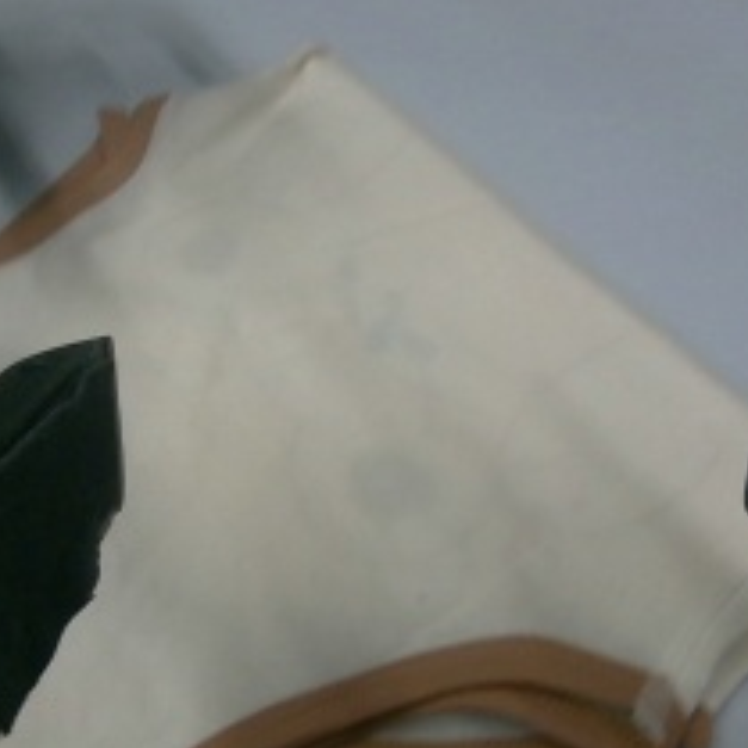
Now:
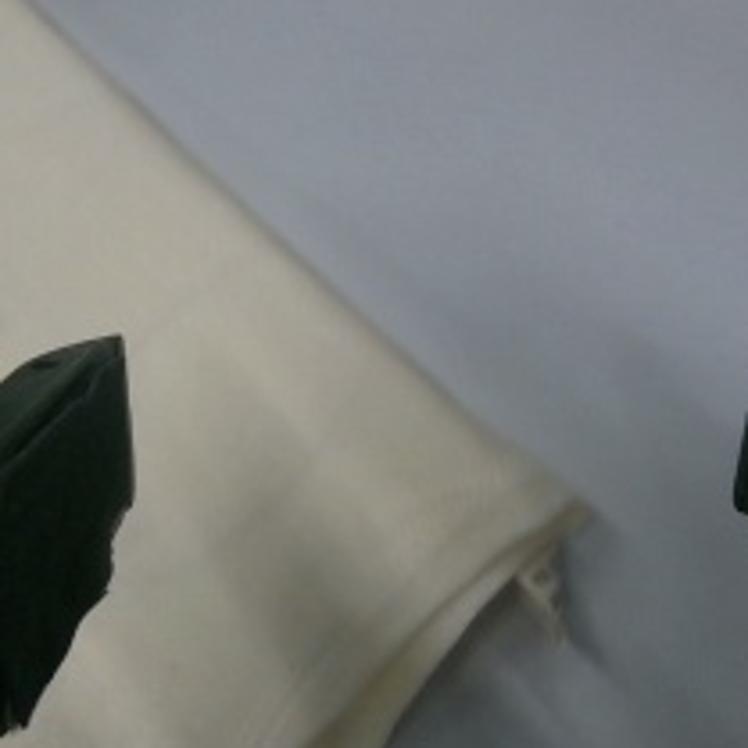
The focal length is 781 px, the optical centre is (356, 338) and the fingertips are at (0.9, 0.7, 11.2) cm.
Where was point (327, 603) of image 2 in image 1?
[724, 566]
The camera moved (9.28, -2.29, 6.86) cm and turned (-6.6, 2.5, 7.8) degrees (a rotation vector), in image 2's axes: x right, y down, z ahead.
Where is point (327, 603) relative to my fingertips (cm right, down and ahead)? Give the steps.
In image 1: (724, 566)
Lens distortion: small
Without the rotation = (724, 566) rotated by (6.6, -2.5, -7.8) degrees = (696, 421)
Disparity in x = 696 - 327 = 369 px
Pixels from centre = 696 - 356 = 340 px
Depth = (focal length * move right - pixels from centre * move ahead) / disparity = (781 * 9.28 - 340 * 6.86) / 369 = (7247.68 - 2332.4) / 369 = 4915.28 / 369 = 13.3 cm
Right of the camera = (x - centre x) * depth / focal length = (327 - 356) * 13.3 / 781 = -0.5 cm
Down from the camera = (y - centre y) * depth / focal length = (603 - 338) * 13.3 / 781 = 4.5 cm
From the fingertips = (right, down, depth) - fingertips = (-0.5, 4.5, 13.3) - (0.9, 0.7, 11.2) = (-1.4, 3.8, 2.1) cm
If I closed now, would that point be between the fingertips? no
